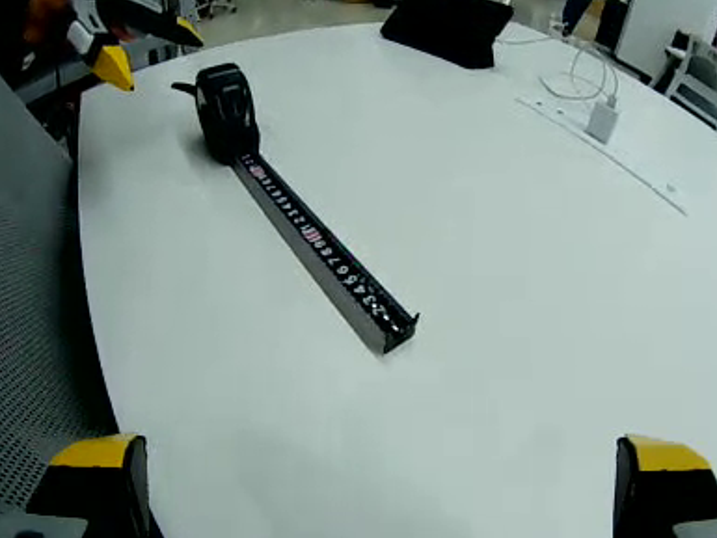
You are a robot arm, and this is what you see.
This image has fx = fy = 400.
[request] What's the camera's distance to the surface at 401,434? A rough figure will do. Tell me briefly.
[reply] 20 cm or so.
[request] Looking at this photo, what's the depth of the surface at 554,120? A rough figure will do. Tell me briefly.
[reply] 48 cm or so.
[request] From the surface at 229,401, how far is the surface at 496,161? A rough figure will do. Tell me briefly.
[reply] It's about 34 cm.
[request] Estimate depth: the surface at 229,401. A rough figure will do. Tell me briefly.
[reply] 21 cm, roughly.
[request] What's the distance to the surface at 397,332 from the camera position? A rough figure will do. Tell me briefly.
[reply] Looks like 23 cm.
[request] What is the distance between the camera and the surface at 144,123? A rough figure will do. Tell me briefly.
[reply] 42 cm or so.
